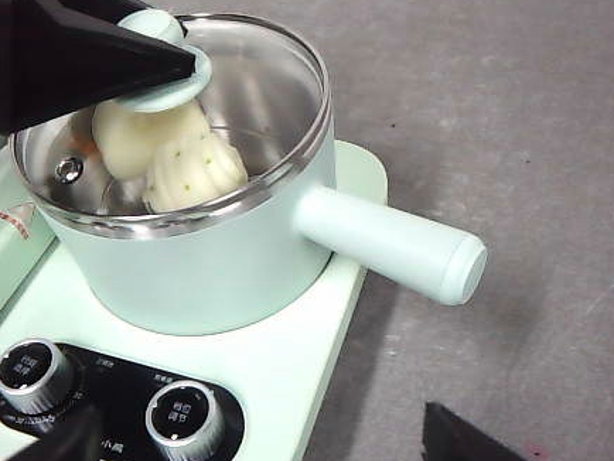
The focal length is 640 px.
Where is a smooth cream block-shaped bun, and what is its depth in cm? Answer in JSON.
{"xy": [136, 133], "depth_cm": 34.7}
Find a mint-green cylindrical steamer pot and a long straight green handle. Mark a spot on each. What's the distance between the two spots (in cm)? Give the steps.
Mint-green cylindrical steamer pot: pixel (205, 242), depth ≈ 28.3 cm
Long straight green handle: pixel (389, 242), depth ≈ 27.8 cm
Difference in the image plane ≈ 8.1 cm
Depth difference = 28.3 - 27.8 = 0.5 cm
Total distance = √(difference in the image plane² + depth difference²) = √(8.1² + 0.5²) = 8.1 cm
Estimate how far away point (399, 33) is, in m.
0.58
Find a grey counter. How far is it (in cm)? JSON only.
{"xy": [589, 106], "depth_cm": 48.4}
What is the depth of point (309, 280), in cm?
34.2
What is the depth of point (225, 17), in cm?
35.5
